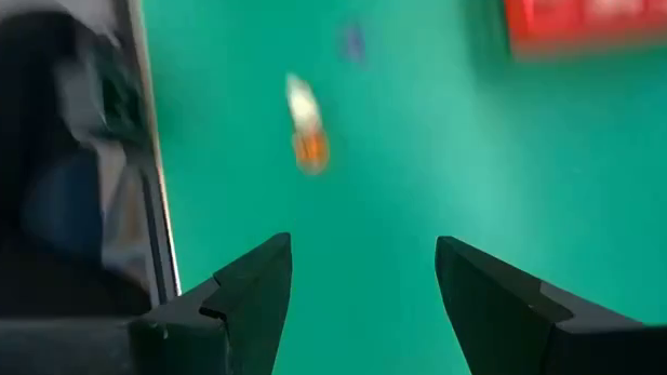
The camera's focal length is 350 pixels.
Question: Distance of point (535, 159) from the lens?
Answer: Estimated at 9.0 in.

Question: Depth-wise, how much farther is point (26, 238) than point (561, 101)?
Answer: Depth difference is 3.0 in.

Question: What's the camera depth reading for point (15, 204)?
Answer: I'd say 12.2 in.

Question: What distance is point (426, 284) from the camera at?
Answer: I'd say 8.9 in.

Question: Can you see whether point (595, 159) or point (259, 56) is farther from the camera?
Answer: Point (259, 56) is further.

